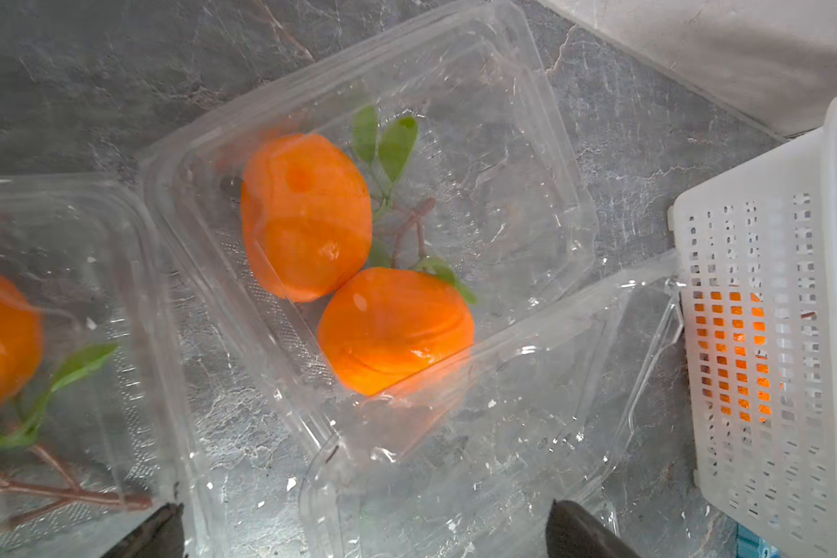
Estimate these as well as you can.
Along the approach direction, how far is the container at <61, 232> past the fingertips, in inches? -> Around 3.3 in.
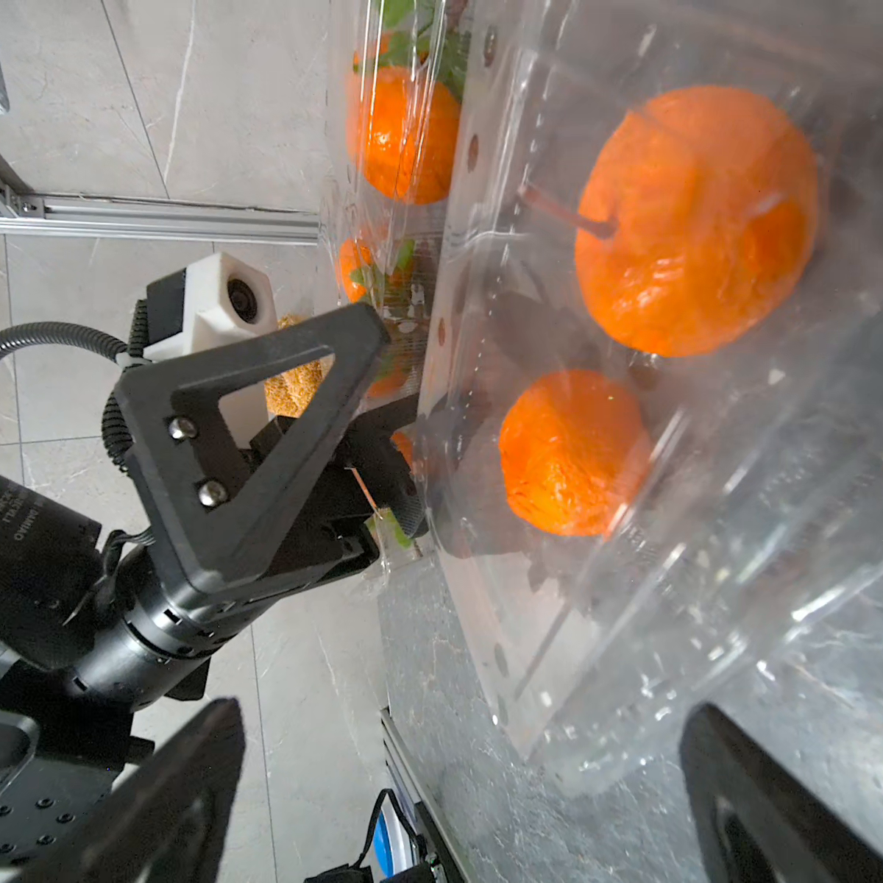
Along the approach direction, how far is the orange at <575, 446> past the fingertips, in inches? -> Around 3.4 in.
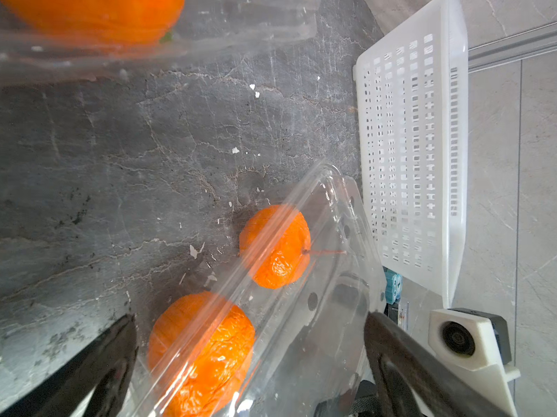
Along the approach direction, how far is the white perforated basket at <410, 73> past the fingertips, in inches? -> Around 8.9 in.
